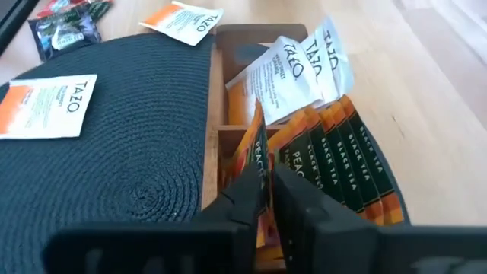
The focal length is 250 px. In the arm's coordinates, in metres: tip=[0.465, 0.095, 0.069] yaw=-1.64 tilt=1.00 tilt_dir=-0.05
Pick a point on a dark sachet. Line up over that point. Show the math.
Dark sachet: pixel (65, 31)
Going straight down, the gripper lands at: (263, 229)
Offset right in the image ~ -0.223 m
Offset up in the image ~ 0.218 m
Image right, in the arm's axes = (cos(yaw), sin(yaw)) = (cos(-1.64), sin(-1.64)) = (-0.069, -0.998)
Image up, in the arm's axes = (-sin(yaw), cos(yaw)) = (0.998, -0.069)
Move = offset right * image right + offset up * image up = -0.223 * (-0.069, -0.998) + 0.218 * (0.998, -0.069) = (0.233, 0.208) m
Target = tip + move = (0.465, 0.095) + (0.233, 0.208) = (0.698, 0.303) m
Length of the move = sqrt(0.233**2 + 0.208**2) = 0.312 m
Already lined up (within 0.02 m)? 0.312 >= 0.02, so no
